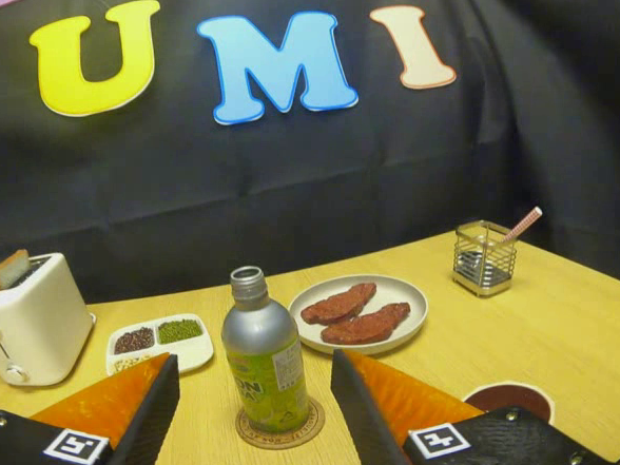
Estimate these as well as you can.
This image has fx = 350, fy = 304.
Work out how far the green label near (265, 365) is from the camera's viewpoint. Give it in m.

0.226

How much is the distance from the spot at (434, 127) to the round cork coaster near (284, 441) in m?

0.834

What's the distance to the round cork coaster near (284, 441) from the camera position in m?

0.257

Is the spot at (116, 260) farther from the camera than the spot at (408, 423), or is it the other way around?

spot at (116, 260)

What's the range from the camera to the spot at (303, 306) in m?

0.502

Does the spot at (338, 16) or the spot at (434, 127) sit farther from the camera?

spot at (434, 127)

Does the gap between the lens and the spot at (237, 445) exceed 0.5 meters?

No.

What's the as-the-crow-flies distance from the spot at (277, 46) to the green label near (265, 365) in m?

0.713

